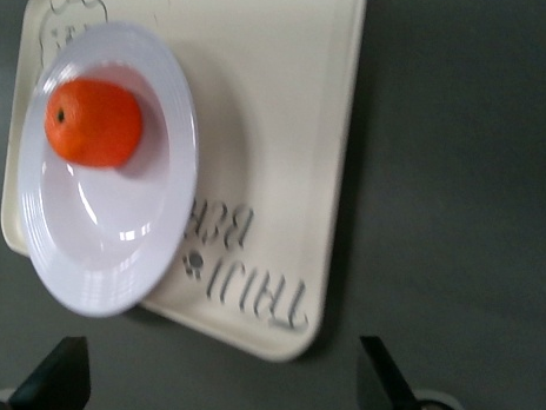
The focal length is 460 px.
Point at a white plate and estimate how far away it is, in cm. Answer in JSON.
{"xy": [102, 227], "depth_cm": 39.7}
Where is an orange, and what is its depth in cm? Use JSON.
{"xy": [94, 119], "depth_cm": 32.5}
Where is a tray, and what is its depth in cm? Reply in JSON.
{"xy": [257, 7], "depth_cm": 30.8}
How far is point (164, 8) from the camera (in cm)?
36.3
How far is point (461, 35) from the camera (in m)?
0.231
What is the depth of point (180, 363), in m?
0.334
